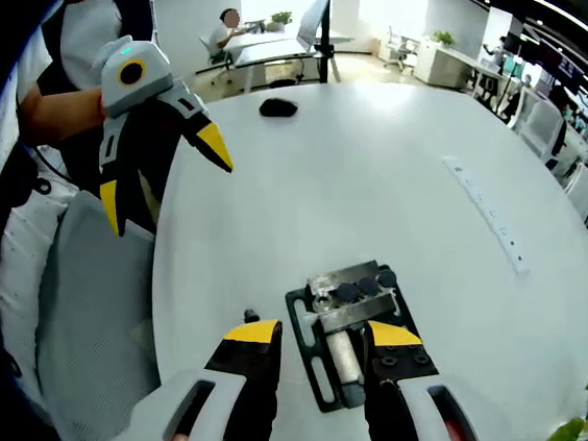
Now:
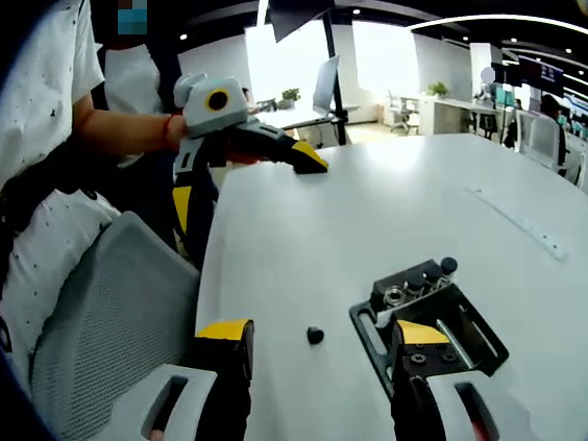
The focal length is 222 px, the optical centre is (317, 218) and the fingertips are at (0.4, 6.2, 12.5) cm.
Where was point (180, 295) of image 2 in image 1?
[136, 266]
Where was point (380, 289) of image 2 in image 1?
[312, 288]
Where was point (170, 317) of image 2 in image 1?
[130, 291]
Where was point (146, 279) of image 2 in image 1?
[105, 260]
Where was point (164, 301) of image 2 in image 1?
[124, 279]
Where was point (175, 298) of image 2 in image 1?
[132, 272]
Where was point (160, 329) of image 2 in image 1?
[122, 307]
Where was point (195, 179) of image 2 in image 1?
[120, 169]
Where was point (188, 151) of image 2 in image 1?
[111, 134]
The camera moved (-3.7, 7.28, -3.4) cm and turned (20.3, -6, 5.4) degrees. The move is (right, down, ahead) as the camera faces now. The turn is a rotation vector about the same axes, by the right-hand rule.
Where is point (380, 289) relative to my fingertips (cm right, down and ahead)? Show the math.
Match in image 1: (312, 288)
Lens distortion: small
With the camera's turn undone = (312, 288) rotated by (-20.3, 6, -5.4) degrees = (349, 390)
Parallax in y = 390 − 289 = 101 px
Pixels from centre = 390 − 218 = 172 px
Depth = (focal length × move down − pixels from centre × move ahead) / parallax = (222 × 7.28 − 172 × (-3.4)) / 101 = (1616.16 − (-584.8)) / 101 = 2200.96 / 101 = 21.8 cm
Right of the camera ≈ 6.6 cm
Down from the camera ≈ 7.4 cm
Offset = (right, down, depth) − fingertips = (6.6, 7.4, 21.8) − (0.4, 6.2, 12.5) = (6.2, 1.2, 9.3) cm
Would closing now pinch that exact spot? no
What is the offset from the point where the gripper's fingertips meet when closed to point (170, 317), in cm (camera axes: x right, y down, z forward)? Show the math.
Match in image 1: (130, 291)
Lens distortion: too large to triangulate
Estimated depth ≈ 22.9 cm
Right of the camera ≈ -19.8 cm
Down from the camera ≈ 13.3 cm
Offset = (right, down, depth) − fingertips = (-19.8, 13.3, 22.9) − (0.4, 6.2, 12.5) = (-20.2, 7.1, 10.4) cm
Would closing now pinch that exact spot? no
